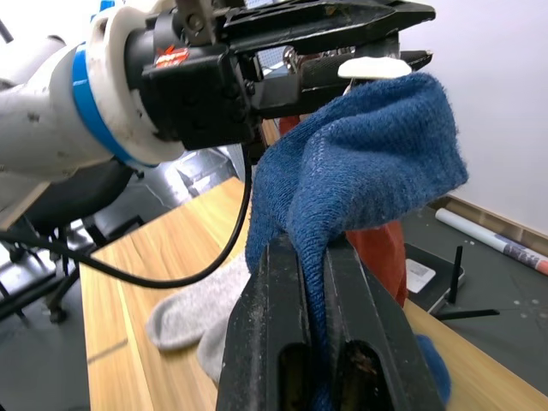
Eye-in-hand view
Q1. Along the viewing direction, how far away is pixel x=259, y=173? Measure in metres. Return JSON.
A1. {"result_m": 0.110}

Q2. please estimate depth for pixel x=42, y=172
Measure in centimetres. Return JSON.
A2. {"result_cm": 16.4}

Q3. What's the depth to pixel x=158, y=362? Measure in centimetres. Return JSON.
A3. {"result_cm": 34.2}

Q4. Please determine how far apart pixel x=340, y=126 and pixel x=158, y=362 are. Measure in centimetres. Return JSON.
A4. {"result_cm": 33.8}

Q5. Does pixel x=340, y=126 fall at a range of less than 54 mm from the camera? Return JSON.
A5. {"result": false}

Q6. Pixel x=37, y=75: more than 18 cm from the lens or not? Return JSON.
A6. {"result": false}

